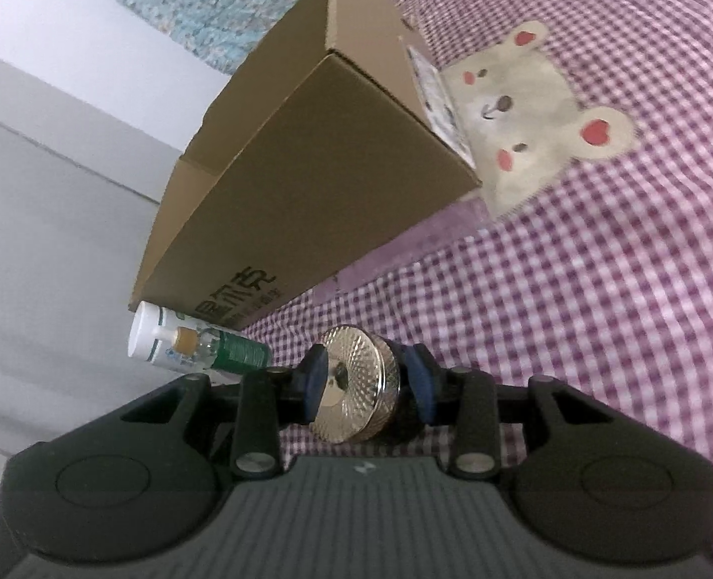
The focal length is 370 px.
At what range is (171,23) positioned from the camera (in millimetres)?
1063

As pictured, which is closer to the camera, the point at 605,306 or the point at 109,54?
the point at 605,306

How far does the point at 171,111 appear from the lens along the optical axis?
1067 mm

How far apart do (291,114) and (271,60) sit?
23.0 centimetres

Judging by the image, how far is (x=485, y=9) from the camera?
0.259 m

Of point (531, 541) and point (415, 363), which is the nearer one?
point (531, 541)

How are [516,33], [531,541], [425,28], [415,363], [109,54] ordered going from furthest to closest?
1. [109,54]
2. [425,28]
3. [516,33]
4. [415,363]
5. [531,541]

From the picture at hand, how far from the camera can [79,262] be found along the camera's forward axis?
40.05 inches

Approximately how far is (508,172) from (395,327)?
116 millimetres

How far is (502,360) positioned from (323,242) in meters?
0.138

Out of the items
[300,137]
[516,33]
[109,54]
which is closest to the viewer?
[300,137]

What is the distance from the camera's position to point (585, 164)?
0.160 meters

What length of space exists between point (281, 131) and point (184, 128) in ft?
3.856

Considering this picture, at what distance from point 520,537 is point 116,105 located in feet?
4.350

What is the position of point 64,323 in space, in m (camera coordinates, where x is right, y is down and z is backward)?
(-0.957, 0.121, -0.933)

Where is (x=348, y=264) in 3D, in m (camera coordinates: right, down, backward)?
(-0.006, -0.019, -0.276)

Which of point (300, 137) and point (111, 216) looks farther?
point (111, 216)

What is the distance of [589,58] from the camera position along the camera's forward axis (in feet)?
0.551

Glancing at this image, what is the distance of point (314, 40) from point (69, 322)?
3.839ft

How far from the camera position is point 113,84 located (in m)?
0.906

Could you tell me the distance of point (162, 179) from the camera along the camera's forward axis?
1082 mm

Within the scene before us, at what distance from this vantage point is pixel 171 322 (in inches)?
10.66

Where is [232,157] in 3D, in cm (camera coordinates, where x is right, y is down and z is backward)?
(-15.4, -16.1, -41.9)
